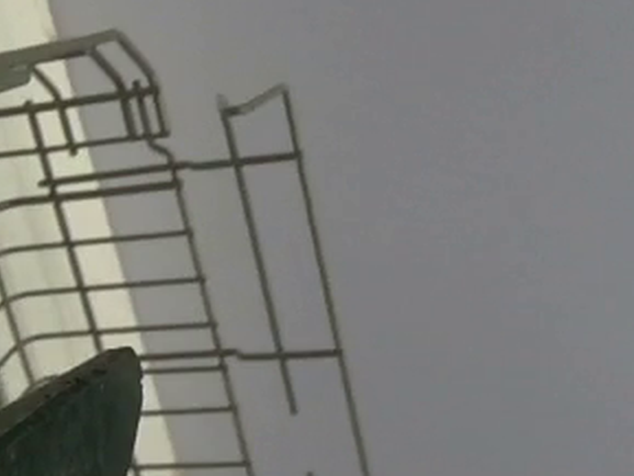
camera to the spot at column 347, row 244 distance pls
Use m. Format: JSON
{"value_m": 0.668}
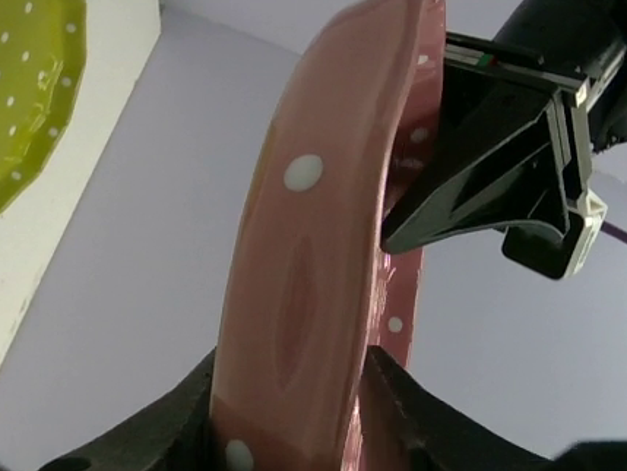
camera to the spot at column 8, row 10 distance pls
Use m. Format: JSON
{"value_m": 0.359}
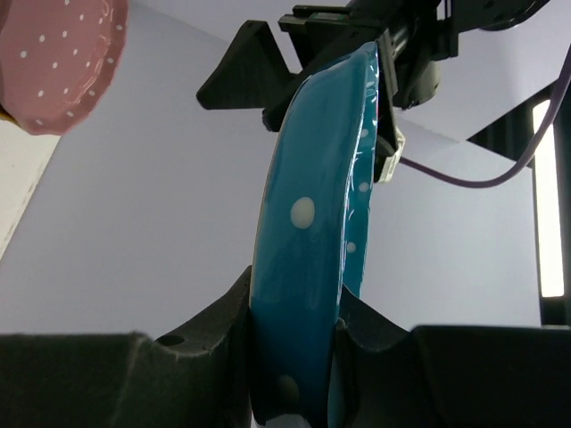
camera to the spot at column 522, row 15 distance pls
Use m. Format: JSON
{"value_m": 0.243}
